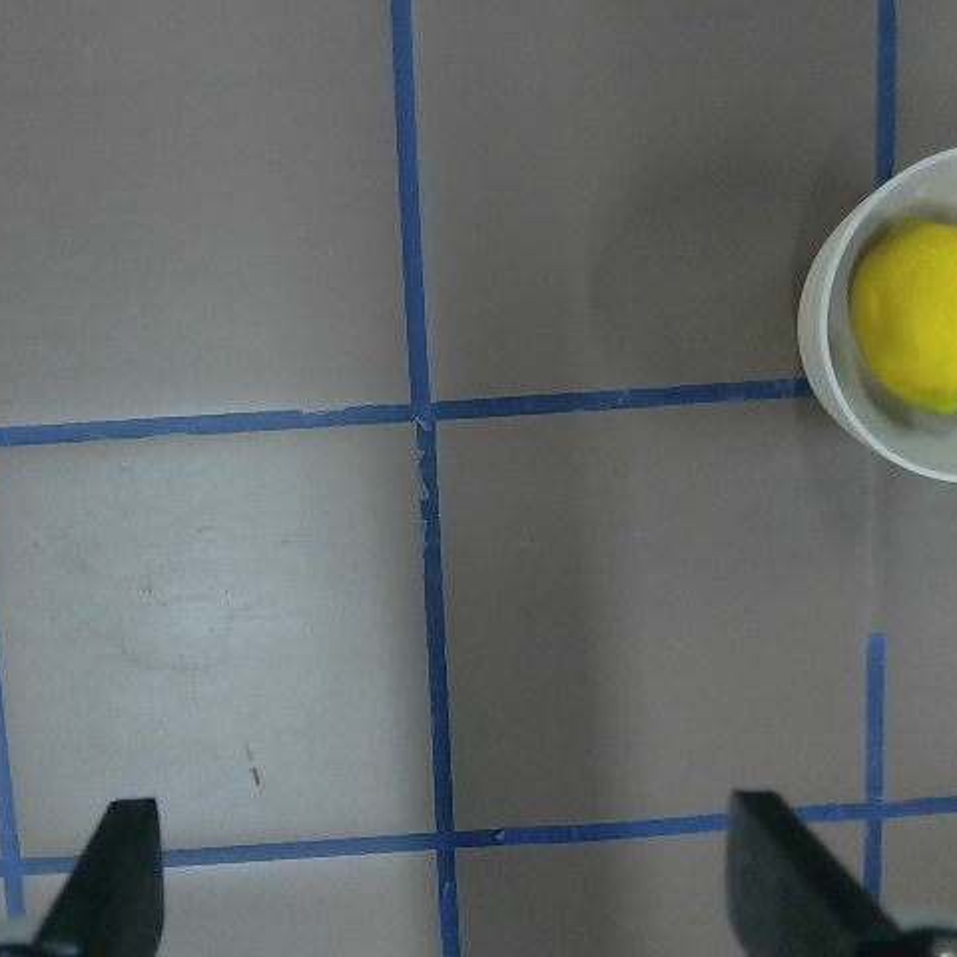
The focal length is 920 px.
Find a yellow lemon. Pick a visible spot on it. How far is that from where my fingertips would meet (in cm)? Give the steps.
Where the fingertips would meet: at (437, 813), depth: about 16.0 cm
Yellow lemon: at (926, 288), depth: about 42.3 cm
Forward = object depth - fingertip depth = 42.3 - 16.0 = 26.3 cm
Right of the fingertips: about 24.4 cm
Down from the fingertips: about -14.7 cm
Total distance = sqrt(forward^2 + right^2 + down^2) = sqrt(26.3^2 + 24.4^2 + (-14.7)^2) = 38.8 cm
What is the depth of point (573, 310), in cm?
47.5
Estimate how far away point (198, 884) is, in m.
0.513
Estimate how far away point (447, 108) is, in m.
0.461
